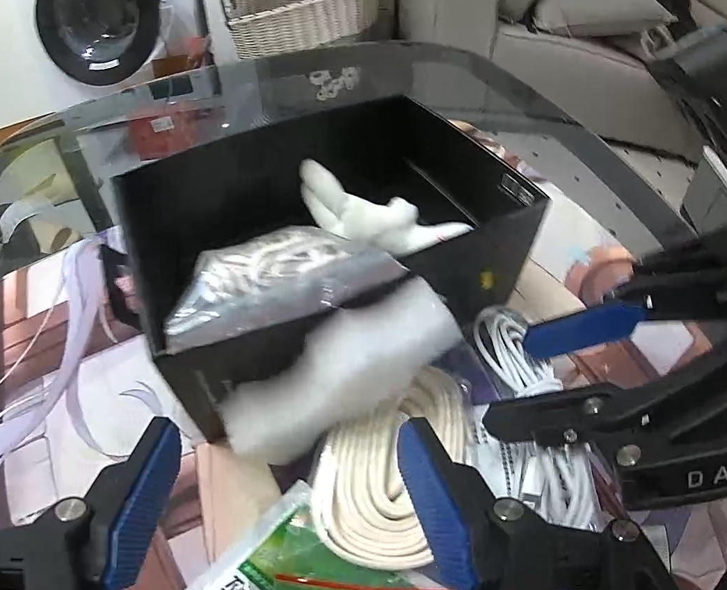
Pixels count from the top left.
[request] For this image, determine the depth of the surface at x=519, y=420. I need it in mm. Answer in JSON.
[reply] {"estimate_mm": 147}
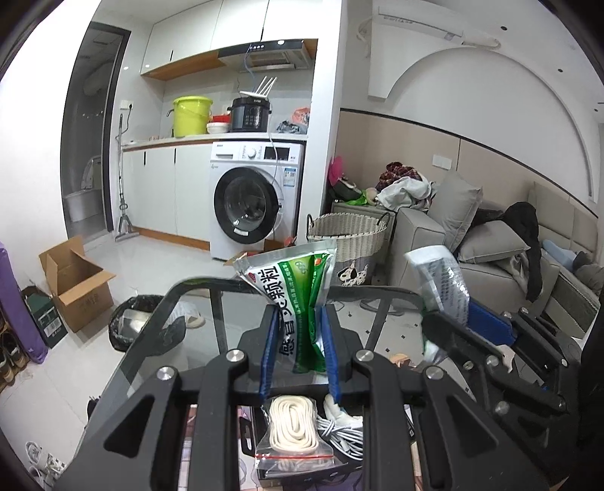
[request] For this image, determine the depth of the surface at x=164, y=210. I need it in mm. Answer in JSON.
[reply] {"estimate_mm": 1721}
